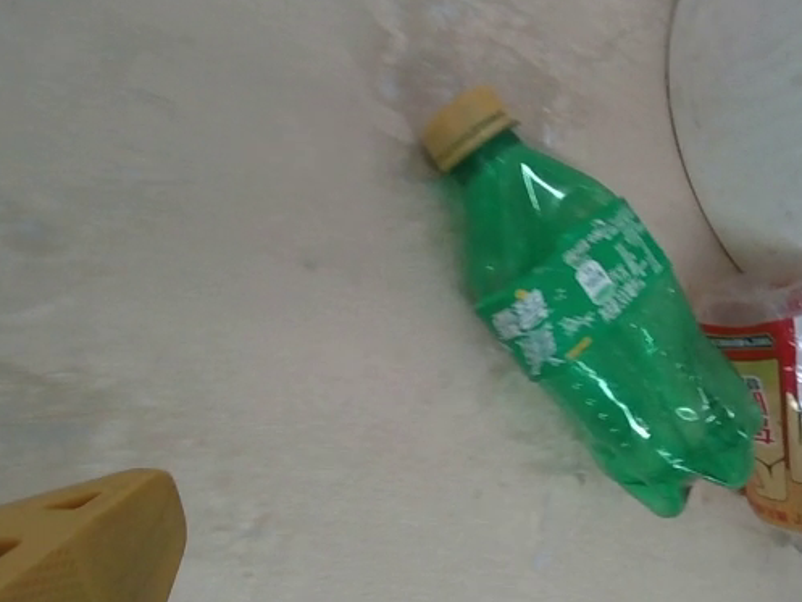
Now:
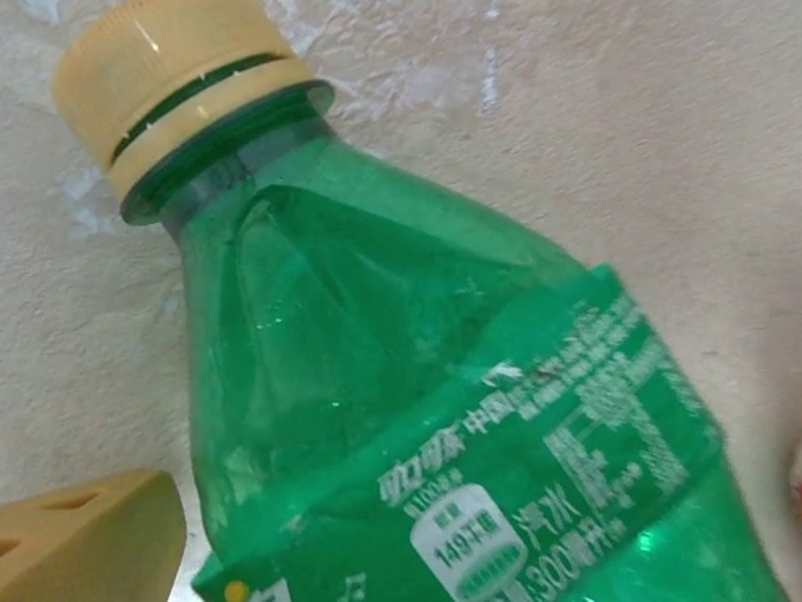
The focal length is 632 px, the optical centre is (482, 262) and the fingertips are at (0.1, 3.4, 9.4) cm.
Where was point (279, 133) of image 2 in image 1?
[504, 143]
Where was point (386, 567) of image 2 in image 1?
[569, 286]
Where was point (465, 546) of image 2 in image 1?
[595, 282]
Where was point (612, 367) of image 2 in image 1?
[632, 226]
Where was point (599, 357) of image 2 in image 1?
[627, 221]
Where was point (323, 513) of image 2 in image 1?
[545, 266]
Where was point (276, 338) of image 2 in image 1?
[512, 212]
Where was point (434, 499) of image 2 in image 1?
[581, 263]
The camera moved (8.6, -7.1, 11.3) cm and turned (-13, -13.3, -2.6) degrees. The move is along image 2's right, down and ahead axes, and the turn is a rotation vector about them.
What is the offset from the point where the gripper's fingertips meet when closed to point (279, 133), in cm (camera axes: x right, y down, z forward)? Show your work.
Match in image 1: (504, 143)
Lens distortion: small
Corrected for the turn = (504, 143) rotated by (13, 13.3, 2.6) degrees = (673, -19)
Shift in x = 673 − 279 = 394 px
Pixels from centre = 673 − 482 = 191 px
Depth = (focal length × move right − pixels from centre × move ahead) / shift = (632 × 8.6 − 191 × 11.3) / 394 = (5435.2 − 2158.3) / 394 = 3276.9 / 394 = 8.3 cm
Right of the camera = (x − centre x) × depth / focal length = (279 − 482) × 8.3 / 632 = -2.7 cm
Down from the camera = (y − centre y) × depth / focal length = (133 − 262) × 8.3 / 632 = -1.7 cm
From the fingertips = (right, down, depth) − fingertips = (-2.7, -1.7, 8.3) − (0.1, 3.4, 9.4) = (-2.8, -5.1, -1.1) cm
Between the fingers? no
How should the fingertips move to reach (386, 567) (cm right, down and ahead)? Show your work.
Match in image 1: (569, 286)
Lens distortion: small
Corrected for the turn = (569, 286) rotated by (13, 13.3, 2.6) degrees = (732, 145)
Shift in y = 145 − 567 = -422 px
Pixels from centre = 145 − 262 = -117 px
Depth = (focal length × move down − pixels from centre × move ahead) / shift = (632 × (-7.1) − (-117) × 11.3) / (-422) = (-4487.2 − (-1322.1)) / (-422) = -3165.1 / (-422) = 7.5 cm
Right of the camera = (x − centre x) × depth / focal length = (386 − 482) × 7.5 / 632 = -1.1 cm
Down from the camera = (y − centre y) × depth / focal length = (567 − 262) × 7.5 / 632 = 3.6 cm
From the fingertips = (right, down, depth) − fingertips = (-1.1, 3.6, 7.5) − (0.1, 3.4, 9.4) = (-1.2, 0.2, -1.9) cm
Between the fingers? yes
